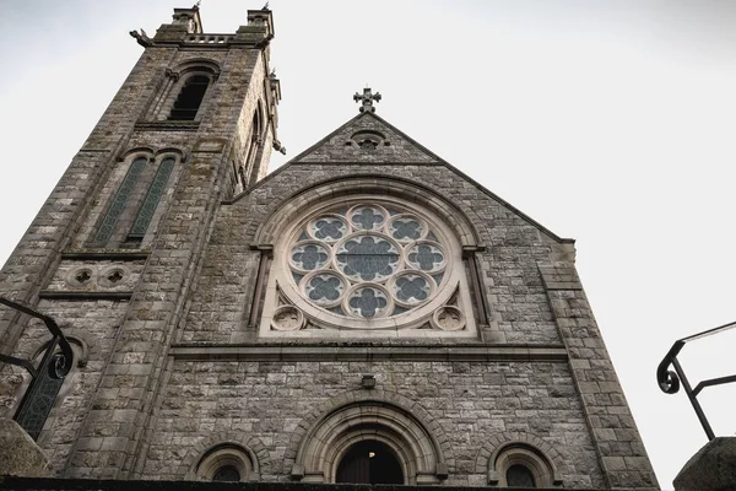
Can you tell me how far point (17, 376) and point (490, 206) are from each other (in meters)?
8.67

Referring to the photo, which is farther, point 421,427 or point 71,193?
point 71,193

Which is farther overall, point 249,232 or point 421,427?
point 249,232

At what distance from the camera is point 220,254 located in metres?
9.86

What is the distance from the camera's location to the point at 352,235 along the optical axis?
10.7m

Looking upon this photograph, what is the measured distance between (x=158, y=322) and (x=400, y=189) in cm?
564

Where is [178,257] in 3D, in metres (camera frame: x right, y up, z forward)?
(-3.31, -0.20, 9.20)

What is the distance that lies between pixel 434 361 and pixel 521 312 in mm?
1865

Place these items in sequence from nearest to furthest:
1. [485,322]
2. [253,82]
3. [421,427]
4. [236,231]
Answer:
[421,427]
[485,322]
[236,231]
[253,82]

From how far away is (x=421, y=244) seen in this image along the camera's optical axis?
10.5 m

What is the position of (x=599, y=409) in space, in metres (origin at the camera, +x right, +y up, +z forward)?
(3.25, -2.30, 7.39)

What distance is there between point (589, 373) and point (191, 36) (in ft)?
53.1

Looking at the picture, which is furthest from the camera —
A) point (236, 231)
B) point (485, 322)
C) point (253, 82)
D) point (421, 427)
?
point (253, 82)

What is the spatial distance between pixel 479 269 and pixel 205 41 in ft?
43.3

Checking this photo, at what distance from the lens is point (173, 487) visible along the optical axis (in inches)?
170

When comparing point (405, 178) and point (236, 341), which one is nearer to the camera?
point (236, 341)

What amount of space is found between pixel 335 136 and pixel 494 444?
838 centimetres

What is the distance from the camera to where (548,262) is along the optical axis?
31.7ft

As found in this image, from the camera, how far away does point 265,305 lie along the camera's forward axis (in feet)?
30.0

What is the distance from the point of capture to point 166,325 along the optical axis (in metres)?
8.10

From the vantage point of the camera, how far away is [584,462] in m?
6.97

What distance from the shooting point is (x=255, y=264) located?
31.8 feet

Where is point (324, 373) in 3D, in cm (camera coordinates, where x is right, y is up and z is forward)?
(-66, -193, 794)
